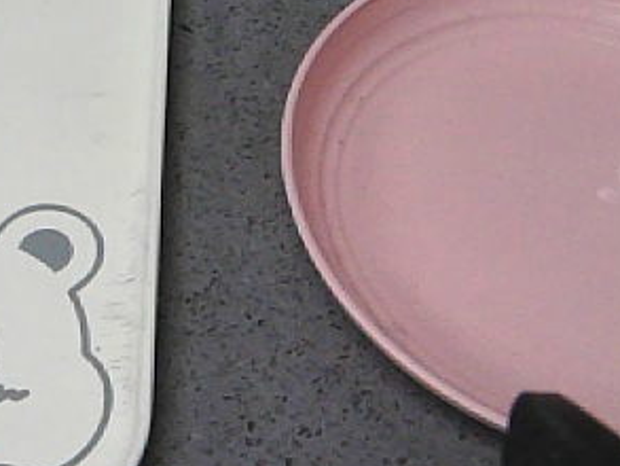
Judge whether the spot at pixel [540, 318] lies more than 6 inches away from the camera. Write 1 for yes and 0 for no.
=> 1
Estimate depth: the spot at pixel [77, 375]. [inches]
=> 11.8 inches
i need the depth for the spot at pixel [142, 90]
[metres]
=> 0.362 metres
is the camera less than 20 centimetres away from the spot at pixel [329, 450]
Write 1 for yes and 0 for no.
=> 0
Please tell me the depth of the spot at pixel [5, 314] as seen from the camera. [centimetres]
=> 30.9 centimetres
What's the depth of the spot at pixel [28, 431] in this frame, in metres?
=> 0.290 metres
